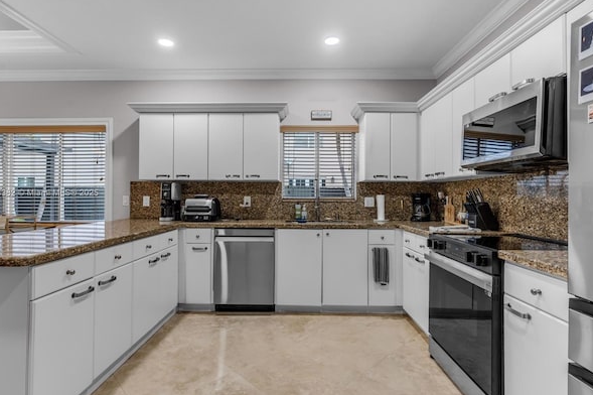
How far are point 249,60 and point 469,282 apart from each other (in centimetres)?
308

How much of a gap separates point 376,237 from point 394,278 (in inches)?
17.9

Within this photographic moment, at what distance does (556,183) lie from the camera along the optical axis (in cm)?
212

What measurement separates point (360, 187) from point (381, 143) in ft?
1.99

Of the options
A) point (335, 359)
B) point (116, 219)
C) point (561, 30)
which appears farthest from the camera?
point (116, 219)

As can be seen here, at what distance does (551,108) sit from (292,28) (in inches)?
82.9

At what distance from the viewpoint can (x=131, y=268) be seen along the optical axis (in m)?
2.34

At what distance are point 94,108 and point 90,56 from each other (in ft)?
2.24

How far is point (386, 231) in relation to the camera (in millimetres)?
3327

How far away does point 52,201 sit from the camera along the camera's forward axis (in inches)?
157

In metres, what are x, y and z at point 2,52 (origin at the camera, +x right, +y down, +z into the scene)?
(-3.17, -1.56, 3.41)

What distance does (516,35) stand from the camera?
2.04m

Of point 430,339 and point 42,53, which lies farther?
point 42,53

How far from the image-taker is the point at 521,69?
6.64ft

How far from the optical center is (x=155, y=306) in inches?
109

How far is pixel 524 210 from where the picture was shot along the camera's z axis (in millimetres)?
2407

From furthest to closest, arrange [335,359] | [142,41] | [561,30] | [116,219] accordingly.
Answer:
[116,219] > [142,41] > [335,359] > [561,30]

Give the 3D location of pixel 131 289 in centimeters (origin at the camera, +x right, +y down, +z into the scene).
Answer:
(-120, 67, 233)

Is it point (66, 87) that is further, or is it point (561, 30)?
point (66, 87)

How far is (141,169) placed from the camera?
144 inches

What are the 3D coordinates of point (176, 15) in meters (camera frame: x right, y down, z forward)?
(-1.02, -1.54, 2.70)

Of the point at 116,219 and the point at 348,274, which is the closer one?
the point at 348,274

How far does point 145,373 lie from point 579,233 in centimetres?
252
